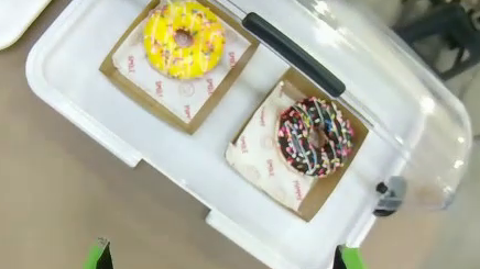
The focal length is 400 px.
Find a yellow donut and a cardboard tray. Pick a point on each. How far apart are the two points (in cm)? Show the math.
Yellow donut: pixel (185, 38), depth ≈ 45.5 cm
Cardboard tray: pixel (127, 86), depth ≈ 44.6 cm
Difference across the image ≈ 8.8 cm
Depth difference = 45.5 - 44.6 = 0.9 cm
Straight-line distance = √(difference across the image² + depth difference²) = √(8.8² + 0.9²) = 8.8 cm
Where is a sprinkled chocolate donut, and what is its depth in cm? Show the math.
Location: (312, 118)
Opposite edges: (293, 106), (336, 168)
Size in the image = √((336 - 293)² + (168 - 106)²) = 75 px
True size ≈ 8.9 cm
Depth = focal length × true size / size in the image = 400 × 8.9 / 75 = 47.5 cm
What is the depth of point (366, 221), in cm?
47.2
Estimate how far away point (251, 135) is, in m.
0.47
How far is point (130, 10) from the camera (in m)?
0.46
